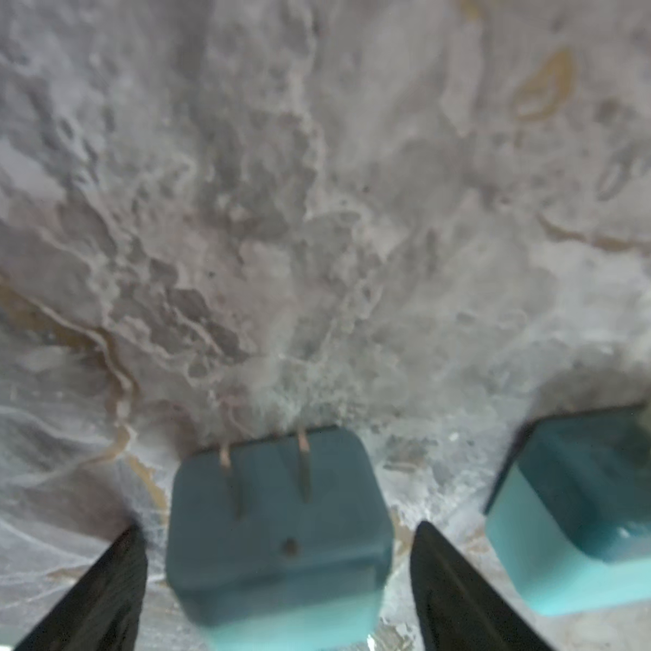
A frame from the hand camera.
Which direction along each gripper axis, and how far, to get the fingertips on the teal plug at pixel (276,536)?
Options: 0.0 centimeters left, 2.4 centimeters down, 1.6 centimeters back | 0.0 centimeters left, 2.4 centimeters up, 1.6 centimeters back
0.0 centimeters left, 2.4 centimeters up, 1.6 centimeters back
